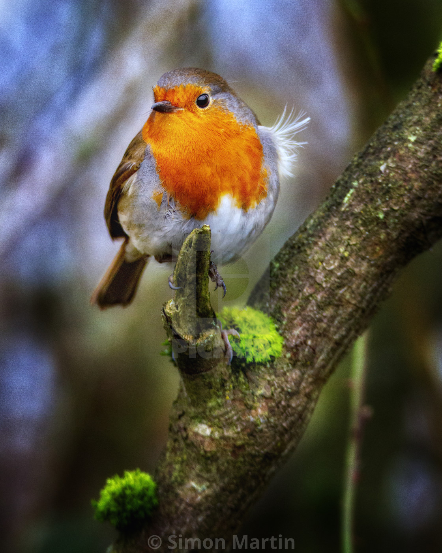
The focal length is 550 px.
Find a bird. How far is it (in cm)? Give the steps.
Location: (193, 178)
Edge pixels: (97, 305), (248, 107)
Apparent size = √((248 - 97)² + (305 - 107)²) = 249 px
True size ≈ 10.0 cm
Depth = focal length × true size / apparent size = 550 × 10.0 / 249 = 22.1 cm
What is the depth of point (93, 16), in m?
0.292
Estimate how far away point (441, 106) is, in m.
0.217
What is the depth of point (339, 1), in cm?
31.1
